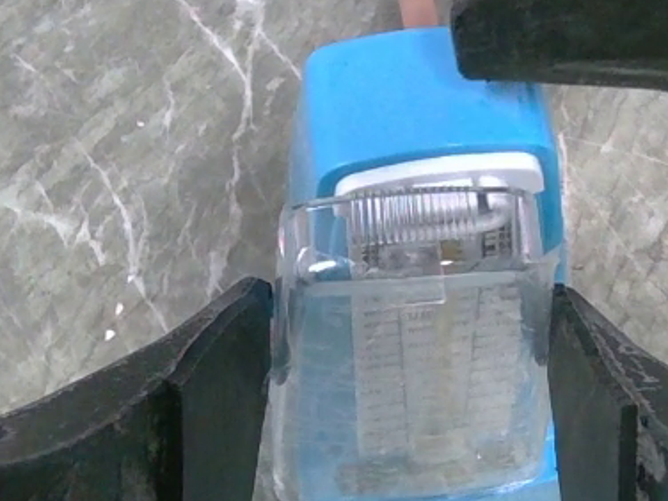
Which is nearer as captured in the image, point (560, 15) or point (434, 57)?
point (560, 15)

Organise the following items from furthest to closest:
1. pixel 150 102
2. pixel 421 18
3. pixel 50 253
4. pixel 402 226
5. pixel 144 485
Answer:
pixel 150 102 > pixel 50 253 > pixel 421 18 > pixel 402 226 > pixel 144 485

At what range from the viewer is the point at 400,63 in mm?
121

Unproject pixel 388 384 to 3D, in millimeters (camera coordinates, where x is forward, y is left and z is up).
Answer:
(128, -9, -22)

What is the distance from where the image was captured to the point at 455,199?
113 millimetres

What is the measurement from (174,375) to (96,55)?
30.8cm

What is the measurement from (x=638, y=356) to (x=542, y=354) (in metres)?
0.028

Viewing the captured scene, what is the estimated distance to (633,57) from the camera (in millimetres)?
97

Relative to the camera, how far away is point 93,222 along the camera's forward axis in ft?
1.114

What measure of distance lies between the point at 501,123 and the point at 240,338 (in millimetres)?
51

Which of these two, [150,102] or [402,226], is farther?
[150,102]

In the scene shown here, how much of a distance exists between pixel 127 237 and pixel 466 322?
23.9cm

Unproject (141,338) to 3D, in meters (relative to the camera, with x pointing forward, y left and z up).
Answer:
(0.317, 0.074, -0.034)

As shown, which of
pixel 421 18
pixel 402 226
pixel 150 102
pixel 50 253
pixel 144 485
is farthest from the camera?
pixel 150 102

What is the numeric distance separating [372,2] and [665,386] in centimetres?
31.9

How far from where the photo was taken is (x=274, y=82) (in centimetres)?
36.1

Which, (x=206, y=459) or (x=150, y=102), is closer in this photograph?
(x=206, y=459)

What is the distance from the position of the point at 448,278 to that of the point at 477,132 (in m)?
0.023

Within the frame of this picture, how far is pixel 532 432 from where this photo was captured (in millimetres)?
134

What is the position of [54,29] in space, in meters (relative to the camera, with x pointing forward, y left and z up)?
(0.382, 0.132, 0.106)

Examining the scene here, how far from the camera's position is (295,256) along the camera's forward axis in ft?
0.391

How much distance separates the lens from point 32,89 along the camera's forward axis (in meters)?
0.369

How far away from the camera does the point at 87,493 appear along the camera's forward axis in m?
0.072
